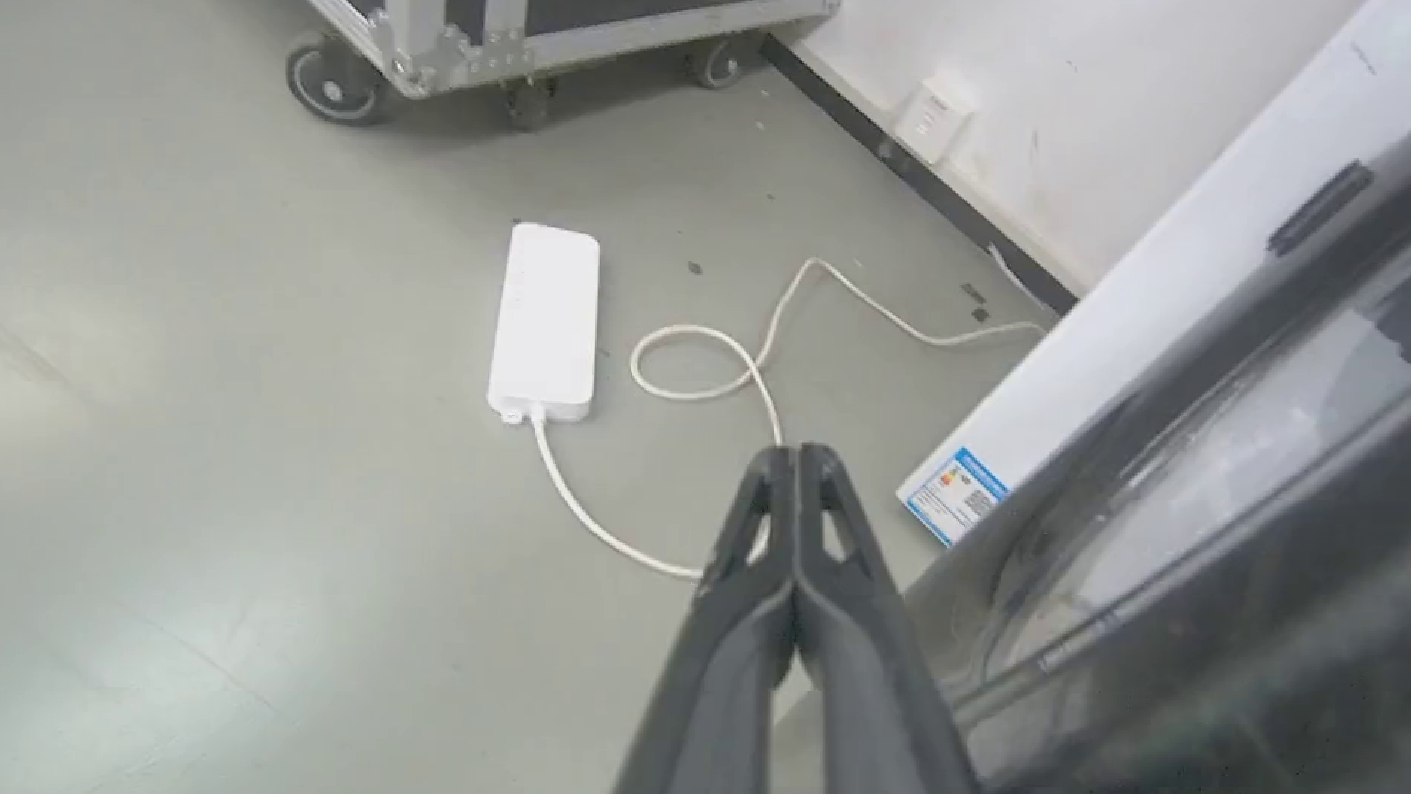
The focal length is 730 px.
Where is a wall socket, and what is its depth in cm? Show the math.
Location: (938, 109)
Edge pixels: (910, 151), (958, 83)
Size in pixels = √((958 - 910)² + (151 - 83)²) = 83 px
Actual size ≈ 12.2 cm
Depth = focal length × actual size / size in pixels = 730 × 12.2 / 83 = 107.3 cm
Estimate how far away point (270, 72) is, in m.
0.84
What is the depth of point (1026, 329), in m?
1.09
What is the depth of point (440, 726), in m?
0.52
